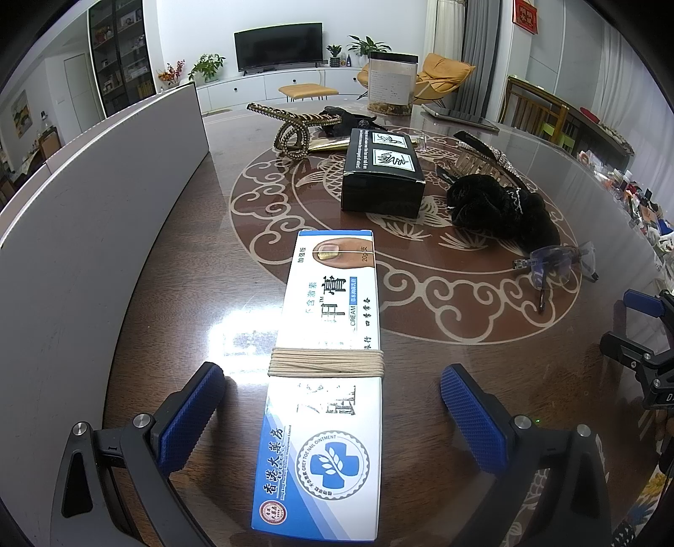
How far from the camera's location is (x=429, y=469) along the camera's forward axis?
0.094m

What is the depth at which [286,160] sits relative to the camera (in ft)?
0.844

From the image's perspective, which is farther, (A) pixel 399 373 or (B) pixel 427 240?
(B) pixel 427 240

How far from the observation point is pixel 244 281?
158 millimetres

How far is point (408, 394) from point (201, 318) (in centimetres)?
12.4

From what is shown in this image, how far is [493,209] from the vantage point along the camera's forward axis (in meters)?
0.157

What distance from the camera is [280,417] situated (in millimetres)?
80

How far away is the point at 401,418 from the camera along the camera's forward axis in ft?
0.361

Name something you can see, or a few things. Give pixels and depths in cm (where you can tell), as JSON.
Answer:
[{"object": "grey container", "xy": [105, 202]}, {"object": "black carton", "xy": [381, 177], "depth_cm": 17.0}, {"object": "white-and-blue ointment box", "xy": [320, 428], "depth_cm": 7.8}]

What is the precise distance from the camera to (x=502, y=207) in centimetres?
16.3

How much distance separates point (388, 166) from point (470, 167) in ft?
0.270

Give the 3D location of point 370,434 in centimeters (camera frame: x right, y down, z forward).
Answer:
(1.3, 4.7, 7.6)

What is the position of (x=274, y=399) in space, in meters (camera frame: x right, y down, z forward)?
(-0.020, 0.038, 0.084)

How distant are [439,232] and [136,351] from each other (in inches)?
9.07

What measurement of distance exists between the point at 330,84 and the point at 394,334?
294.8 centimetres

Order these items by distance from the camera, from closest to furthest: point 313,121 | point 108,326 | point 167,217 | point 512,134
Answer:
1. point 108,326
2. point 167,217
3. point 313,121
4. point 512,134

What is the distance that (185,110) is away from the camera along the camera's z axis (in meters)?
0.203

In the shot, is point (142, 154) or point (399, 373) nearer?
point (399, 373)
